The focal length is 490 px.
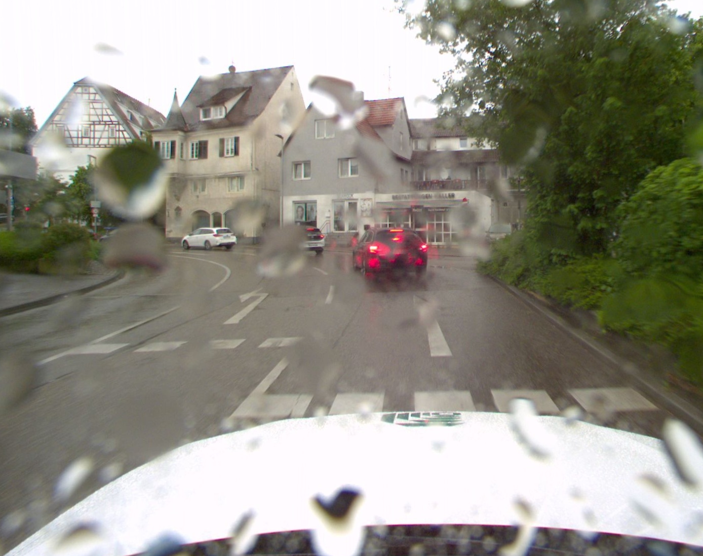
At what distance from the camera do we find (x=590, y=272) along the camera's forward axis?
7027mm

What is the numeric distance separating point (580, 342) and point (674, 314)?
1717 millimetres

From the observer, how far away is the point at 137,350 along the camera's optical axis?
6.97 meters

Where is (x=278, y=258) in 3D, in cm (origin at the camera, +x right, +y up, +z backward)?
(-338, 103, -2460)

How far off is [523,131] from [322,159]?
91.5ft

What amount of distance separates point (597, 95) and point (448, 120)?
9.12 metres

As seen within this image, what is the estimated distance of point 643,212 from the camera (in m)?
5.08

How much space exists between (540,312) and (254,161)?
33.6m

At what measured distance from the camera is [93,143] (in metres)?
64.3

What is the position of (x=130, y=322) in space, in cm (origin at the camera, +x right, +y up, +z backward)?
(-373, -70, -917)

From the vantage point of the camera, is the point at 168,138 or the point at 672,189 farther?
the point at 168,138

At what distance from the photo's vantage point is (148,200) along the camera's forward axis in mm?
51187

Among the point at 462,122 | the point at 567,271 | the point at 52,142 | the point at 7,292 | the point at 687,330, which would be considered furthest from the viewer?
the point at 52,142

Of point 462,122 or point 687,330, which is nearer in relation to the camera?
point 687,330

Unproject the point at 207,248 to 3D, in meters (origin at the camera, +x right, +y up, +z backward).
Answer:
(-9.14, 2.05, -33.62)

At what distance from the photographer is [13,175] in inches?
576

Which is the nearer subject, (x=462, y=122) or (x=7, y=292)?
(x=7, y=292)

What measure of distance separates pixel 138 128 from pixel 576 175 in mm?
67818

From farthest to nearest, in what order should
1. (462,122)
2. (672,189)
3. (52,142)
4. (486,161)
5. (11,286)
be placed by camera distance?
(52,142), (486,161), (462,122), (11,286), (672,189)

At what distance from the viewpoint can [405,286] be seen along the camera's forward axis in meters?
12.8

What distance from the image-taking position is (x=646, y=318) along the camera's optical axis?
4656 millimetres

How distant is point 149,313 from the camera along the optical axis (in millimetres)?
10274

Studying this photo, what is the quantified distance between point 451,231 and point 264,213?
16.0m
